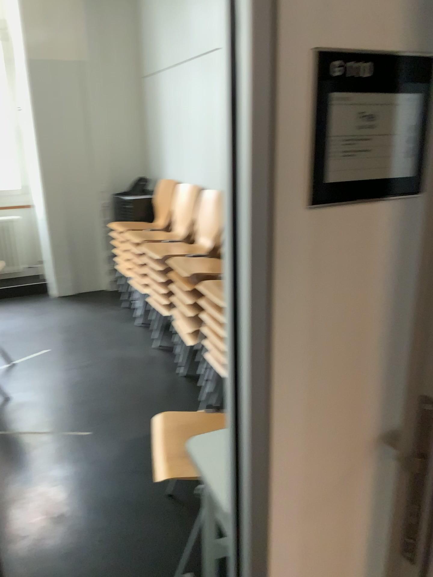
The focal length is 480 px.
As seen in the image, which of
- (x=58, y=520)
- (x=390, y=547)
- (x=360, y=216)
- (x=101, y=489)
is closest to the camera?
(x=360, y=216)

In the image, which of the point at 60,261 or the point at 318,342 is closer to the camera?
the point at 318,342

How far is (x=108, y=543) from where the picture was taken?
2.00m

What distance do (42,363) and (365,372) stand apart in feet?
6.41

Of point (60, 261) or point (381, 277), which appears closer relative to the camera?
point (381, 277)

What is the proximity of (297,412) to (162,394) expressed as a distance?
1.94 metres

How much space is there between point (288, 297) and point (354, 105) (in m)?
0.30

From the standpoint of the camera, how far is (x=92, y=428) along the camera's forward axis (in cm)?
275

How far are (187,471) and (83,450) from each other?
3.03 ft

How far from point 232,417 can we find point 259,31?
3.23 ft

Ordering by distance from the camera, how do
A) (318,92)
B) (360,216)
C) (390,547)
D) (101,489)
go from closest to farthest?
(318,92) < (360,216) < (390,547) < (101,489)

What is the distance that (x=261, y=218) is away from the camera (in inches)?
27.0

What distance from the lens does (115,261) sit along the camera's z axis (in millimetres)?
2326

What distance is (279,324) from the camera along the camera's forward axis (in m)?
0.77

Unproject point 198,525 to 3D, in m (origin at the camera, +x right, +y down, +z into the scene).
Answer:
(-0.07, 1.03, 2.04)

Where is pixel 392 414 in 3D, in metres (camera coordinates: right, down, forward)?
(0.33, 0.25, 0.89)

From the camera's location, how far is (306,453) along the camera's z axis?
86 cm

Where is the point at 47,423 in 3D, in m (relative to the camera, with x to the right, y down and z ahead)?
(-0.98, 0.82, 2.79)

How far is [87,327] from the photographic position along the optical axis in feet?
7.58

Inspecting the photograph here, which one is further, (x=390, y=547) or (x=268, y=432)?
(x=390, y=547)

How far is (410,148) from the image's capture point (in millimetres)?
750

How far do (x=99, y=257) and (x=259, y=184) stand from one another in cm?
177

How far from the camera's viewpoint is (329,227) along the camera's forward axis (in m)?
0.75
